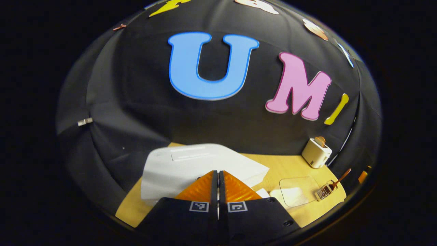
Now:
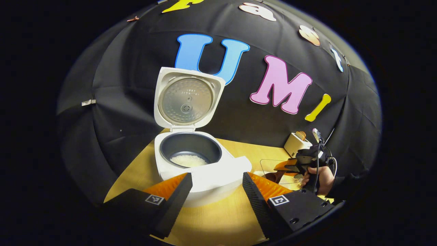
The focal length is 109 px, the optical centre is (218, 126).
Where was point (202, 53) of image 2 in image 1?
[200, 55]
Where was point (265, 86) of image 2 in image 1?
[283, 91]
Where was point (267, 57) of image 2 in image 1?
[282, 54]
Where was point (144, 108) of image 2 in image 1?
[144, 124]
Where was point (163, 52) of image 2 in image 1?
[155, 58]
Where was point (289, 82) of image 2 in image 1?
[308, 83]
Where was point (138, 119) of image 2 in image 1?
[140, 135]
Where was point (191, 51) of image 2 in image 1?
[186, 53]
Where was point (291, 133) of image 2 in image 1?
[310, 139]
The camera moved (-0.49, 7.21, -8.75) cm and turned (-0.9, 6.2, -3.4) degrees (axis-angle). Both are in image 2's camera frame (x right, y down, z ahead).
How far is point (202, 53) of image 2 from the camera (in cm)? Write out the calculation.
In image 1: (200, 55)
Lens distortion: too large to triangulate
Depth by eye ≈ 38.2 cm
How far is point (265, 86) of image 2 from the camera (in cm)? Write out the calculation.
In image 1: (283, 91)
Lens distortion: too large to triangulate
Depth by eye ≈ 47.8 cm
